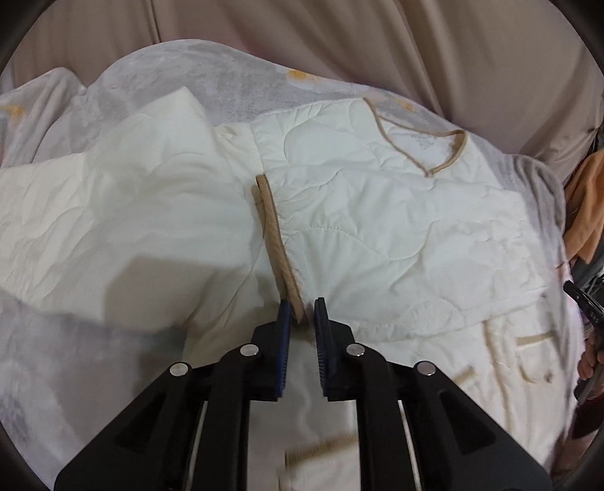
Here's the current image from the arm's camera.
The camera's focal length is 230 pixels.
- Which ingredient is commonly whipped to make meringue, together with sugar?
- Egg whites
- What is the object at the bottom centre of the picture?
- It is a black gripper with two fingers.
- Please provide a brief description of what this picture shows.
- A black two-fingered gripper is positioned over a partly folded, cream quilted garment with brown trim, which lies on a grey patterned fabric.
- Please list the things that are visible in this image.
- A cream quilted garment, a grey patterned fabric, a beige fabric surface, a black gripper, and part of a hand holding a dark device are visible.
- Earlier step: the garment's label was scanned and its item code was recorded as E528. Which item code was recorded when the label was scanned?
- E528
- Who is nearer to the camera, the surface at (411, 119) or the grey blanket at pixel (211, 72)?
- It's the grey blanket at pixel (211, 72).
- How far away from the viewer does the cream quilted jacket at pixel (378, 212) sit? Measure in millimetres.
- The camera is 185 mm from the cream quilted jacket at pixel (378, 212).
